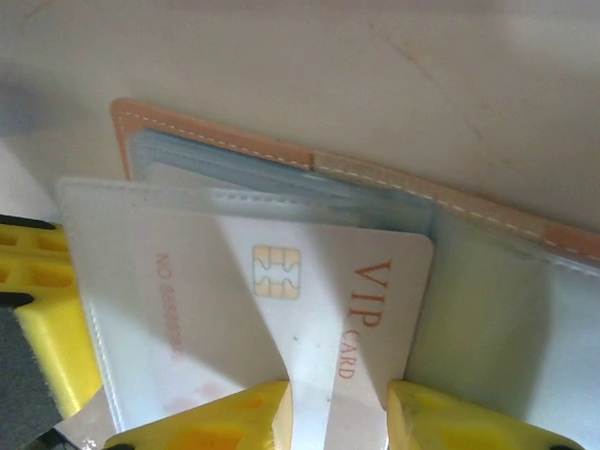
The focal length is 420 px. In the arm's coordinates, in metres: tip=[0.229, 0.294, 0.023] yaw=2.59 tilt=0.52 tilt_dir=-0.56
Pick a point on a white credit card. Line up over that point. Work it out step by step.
White credit card: at (354, 306)
Spot straight below the gripper: (342, 401)
Gap right in the image ~ 0.002 m
Gap up in the image ~ 0.025 m
Image right, in the arm's axes = (cos(yaw), sin(yaw)) = (cos(2.59), sin(2.59)) = (-0.852, 0.524)
Image up, in the arm's axes = (-sin(yaw), cos(yaw)) = (-0.524, -0.852)
Move = gap right * image right + gap up * image up = 0.002 * (-0.852, 0.524) + 0.025 * (-0.524, -0.852) = (-0.015, -0.020) m
Target = tip + move = (0.229, 0.294) + (-0.015, -0.020) = (0.214, 0.274) m
Length of the move = sqrt((-0.015)**2 + (-0.020)**2) = 0.025 m
Lined up to begin with (within 0.02 m)? 0.025 >= 0.02, so no
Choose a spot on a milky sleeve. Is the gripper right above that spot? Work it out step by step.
Milky sleeve: at (137, 306)
Spot straight below the gripper: (342, 401)
Gap right in the image ~ -0.046 m
Gap up in the image ~ 0.017 m
Image right, in the arm's axes = (cos(yaw), sin(yaw)) = (cos(2.59), sin(2.59)) = (-0.852, 0.524)
Image up, in the arm's axes = (-sin(yaw), cos(yaw)) = (-0.524, -0.852)
Move = gap right * image right + gap up * image up = -0.046 * (-0.852, 0.524) + 0.017 * (-0.524, -0.852) = (0.030, -0.039) m
Target = tip + move = (0.229, 0.294) + (0.030, -0.039) = (0.259, 0.255) m
Length of the move = sqrt(0.030**2 + (-0.039)**2) = 0.049 m
Lined up (within 0.02 m)? 0.049 >= 0.02, so no
